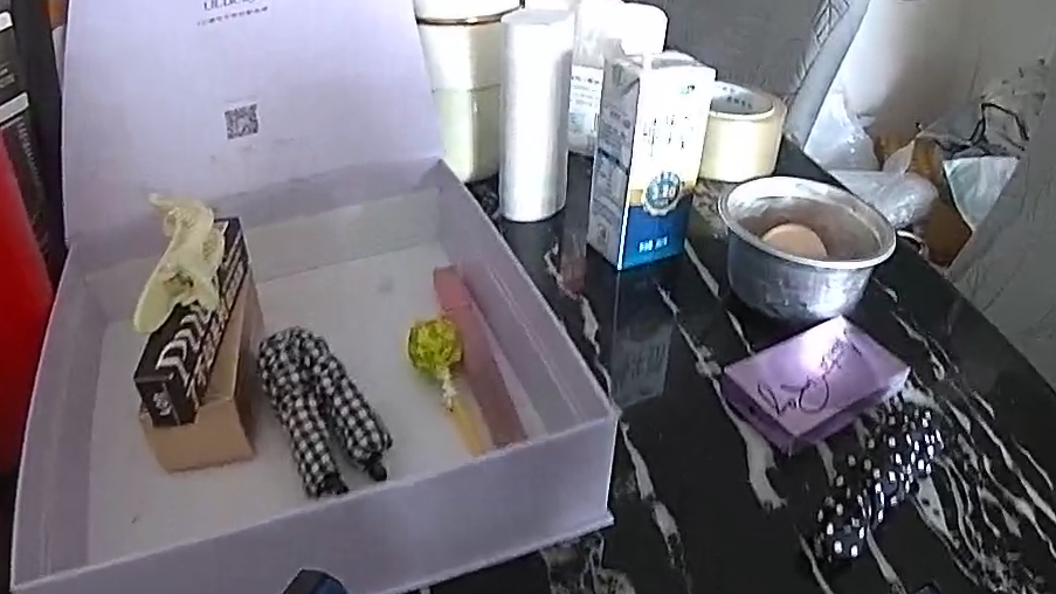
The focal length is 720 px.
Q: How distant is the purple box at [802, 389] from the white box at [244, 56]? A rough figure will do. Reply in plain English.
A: Roughly 36 centimetres.
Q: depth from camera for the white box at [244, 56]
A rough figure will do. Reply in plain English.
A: That's 34 centimetres.
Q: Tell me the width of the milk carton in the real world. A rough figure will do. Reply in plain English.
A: 6 centimetres or so.
